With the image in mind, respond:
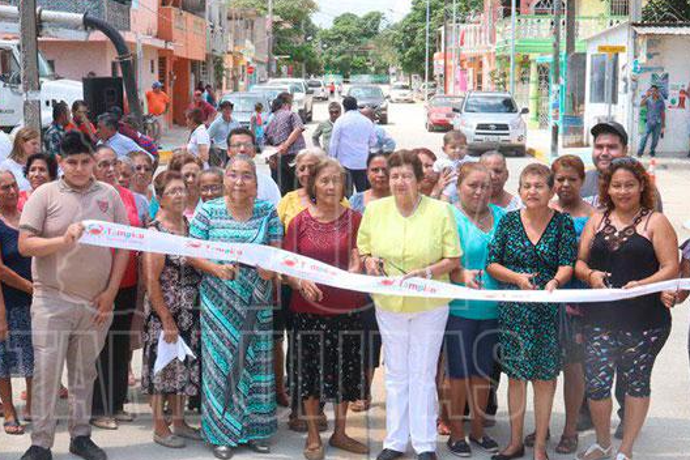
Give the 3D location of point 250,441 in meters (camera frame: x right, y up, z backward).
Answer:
(-0.57, -1.27, -7.43)

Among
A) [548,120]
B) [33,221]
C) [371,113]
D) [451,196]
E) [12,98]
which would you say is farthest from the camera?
[548,120]

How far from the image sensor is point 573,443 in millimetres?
7473

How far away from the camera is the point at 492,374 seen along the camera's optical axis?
747 cm

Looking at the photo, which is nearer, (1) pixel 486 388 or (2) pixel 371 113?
(1) pixel 486 388

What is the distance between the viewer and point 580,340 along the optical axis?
287 inches

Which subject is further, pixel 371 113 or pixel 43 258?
pixel 371 113

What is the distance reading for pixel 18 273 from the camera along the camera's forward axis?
25.4ft

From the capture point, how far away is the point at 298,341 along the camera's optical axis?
294 inches

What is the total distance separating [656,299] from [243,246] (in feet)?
7.70

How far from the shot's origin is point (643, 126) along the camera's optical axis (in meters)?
32.3

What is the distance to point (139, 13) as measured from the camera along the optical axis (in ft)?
158

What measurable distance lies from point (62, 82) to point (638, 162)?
25975 millimetres

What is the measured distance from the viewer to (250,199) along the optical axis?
23.9 feet

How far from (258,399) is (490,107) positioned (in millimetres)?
29246

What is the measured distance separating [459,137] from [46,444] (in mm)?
4958

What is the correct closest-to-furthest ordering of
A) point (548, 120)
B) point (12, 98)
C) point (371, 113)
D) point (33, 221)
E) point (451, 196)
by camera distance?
point (33, 221) < point (451, 196) < point (371, 113) < point (12, 98) < point (548, 120)

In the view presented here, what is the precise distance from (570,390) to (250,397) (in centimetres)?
192

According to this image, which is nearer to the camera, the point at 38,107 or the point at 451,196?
the point at 451,196

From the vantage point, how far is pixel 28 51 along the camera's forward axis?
18718 mm

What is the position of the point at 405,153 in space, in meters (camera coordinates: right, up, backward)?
(0.34, 0.43, -7.14)

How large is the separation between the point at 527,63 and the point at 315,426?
6015 cm

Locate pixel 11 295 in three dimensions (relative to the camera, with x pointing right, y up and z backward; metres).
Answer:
(-2.11, -0.42, -7.79)
